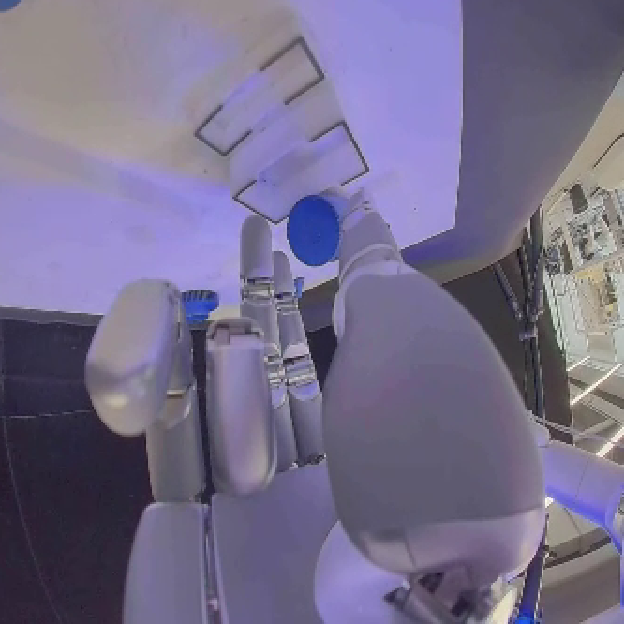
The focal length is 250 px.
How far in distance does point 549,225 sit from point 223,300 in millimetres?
3134

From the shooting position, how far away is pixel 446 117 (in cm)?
11.9

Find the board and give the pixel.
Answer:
(184, 32)

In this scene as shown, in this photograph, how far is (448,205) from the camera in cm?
22.2

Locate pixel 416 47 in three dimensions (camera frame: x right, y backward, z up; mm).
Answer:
(43, -81, 94)

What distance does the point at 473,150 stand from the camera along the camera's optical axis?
148 millimetres

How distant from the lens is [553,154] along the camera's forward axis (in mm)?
152

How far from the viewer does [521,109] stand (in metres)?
0.11

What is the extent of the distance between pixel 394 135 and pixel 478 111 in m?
0.06

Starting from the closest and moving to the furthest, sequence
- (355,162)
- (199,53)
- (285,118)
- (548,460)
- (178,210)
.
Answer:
(199,53) < (285,118) < (355,162) < (178,210) < (548,460)

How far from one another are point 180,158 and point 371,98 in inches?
3.96

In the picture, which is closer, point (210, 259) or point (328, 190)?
point (328, 190)

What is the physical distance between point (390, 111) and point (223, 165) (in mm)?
94

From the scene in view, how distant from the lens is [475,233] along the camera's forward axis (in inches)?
12.30

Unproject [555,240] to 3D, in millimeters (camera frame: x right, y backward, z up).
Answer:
(2653, -1898, 644)

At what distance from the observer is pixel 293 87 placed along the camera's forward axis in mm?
83

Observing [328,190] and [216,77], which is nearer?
[216,77]

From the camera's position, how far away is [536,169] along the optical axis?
175 millimetres
